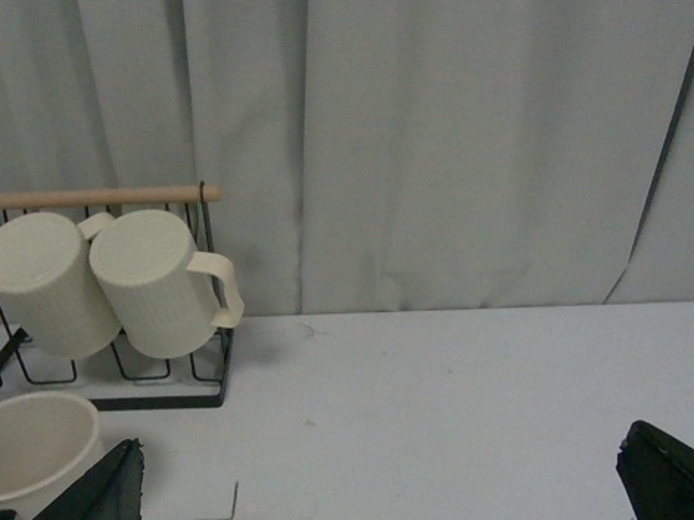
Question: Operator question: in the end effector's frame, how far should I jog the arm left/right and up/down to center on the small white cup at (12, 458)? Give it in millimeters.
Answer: left 210mm, down 213mm

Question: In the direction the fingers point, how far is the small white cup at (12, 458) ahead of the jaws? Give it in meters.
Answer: 0.214m

